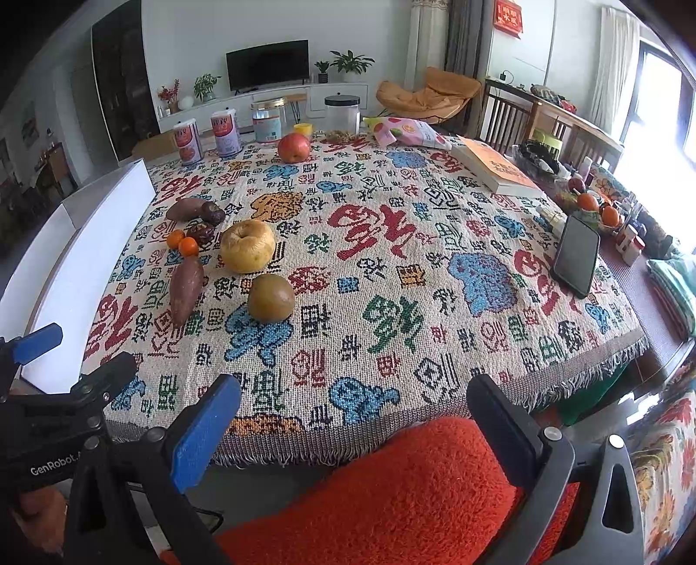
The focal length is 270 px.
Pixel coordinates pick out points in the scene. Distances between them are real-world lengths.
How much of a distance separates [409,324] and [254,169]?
455mm

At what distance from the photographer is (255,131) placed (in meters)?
0.537

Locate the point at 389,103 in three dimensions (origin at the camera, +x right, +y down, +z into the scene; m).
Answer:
(0.283, -1.474, 1.614)

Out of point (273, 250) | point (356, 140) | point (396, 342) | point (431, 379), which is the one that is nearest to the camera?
point (431, 379)

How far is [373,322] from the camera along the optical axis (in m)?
0.269

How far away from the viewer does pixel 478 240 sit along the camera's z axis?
35.5 centimetres

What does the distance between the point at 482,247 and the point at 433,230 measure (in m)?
0.077

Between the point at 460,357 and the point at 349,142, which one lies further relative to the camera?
the point at 349,142

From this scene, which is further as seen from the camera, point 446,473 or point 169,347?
point 169,347

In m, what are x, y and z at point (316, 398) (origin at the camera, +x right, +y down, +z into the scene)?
(-0.030, 0.086, 0.220)

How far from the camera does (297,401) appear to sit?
21.7 centimetres

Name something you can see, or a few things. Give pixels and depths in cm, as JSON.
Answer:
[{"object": "orange cushion", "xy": [418, 491], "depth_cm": 13.2}]

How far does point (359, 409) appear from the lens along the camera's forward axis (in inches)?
8.49

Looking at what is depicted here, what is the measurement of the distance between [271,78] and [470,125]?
2.092 metres

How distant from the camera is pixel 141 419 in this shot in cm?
18.9

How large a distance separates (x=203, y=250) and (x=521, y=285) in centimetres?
43.6

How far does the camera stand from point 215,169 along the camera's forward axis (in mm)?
509

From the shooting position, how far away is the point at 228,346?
0.246 m
